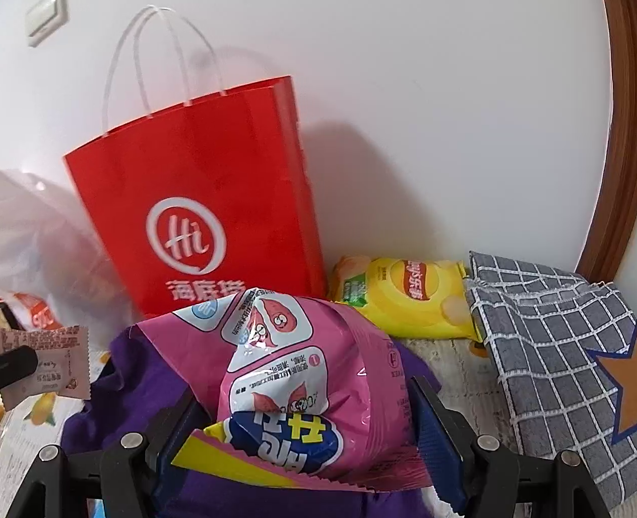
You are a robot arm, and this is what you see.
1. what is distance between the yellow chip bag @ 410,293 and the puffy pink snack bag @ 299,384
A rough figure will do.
Just about 11 in.
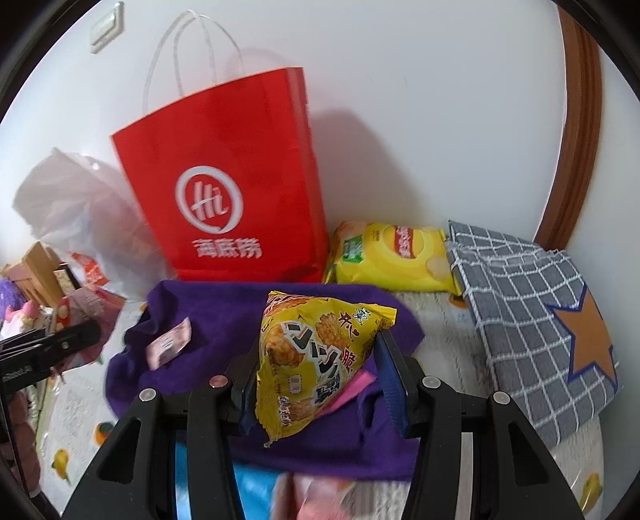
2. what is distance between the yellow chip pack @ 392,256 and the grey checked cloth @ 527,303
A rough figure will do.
Just about 8 in.
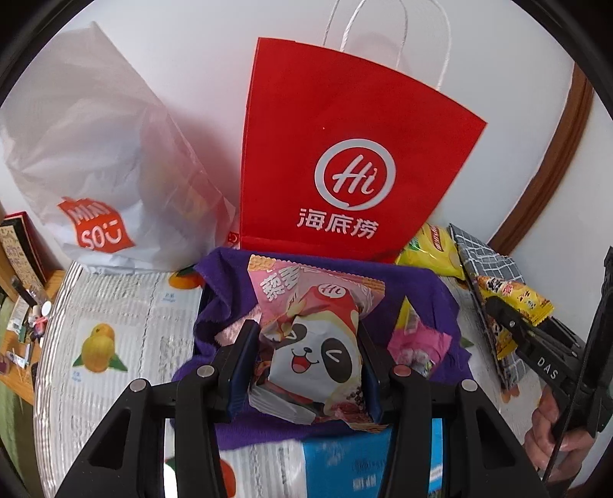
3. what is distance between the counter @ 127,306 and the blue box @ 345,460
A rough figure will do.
Just about 11 in.
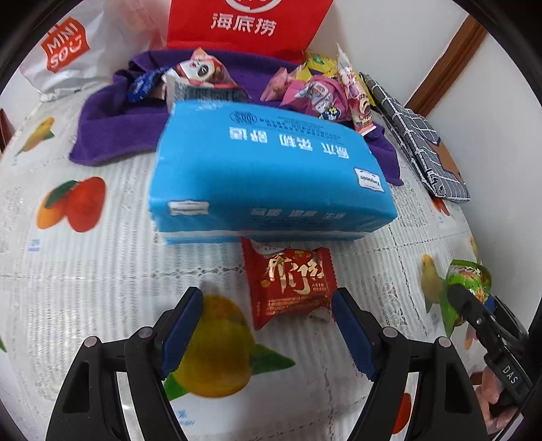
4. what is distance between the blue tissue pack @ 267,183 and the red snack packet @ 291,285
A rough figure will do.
Just about 2 in.
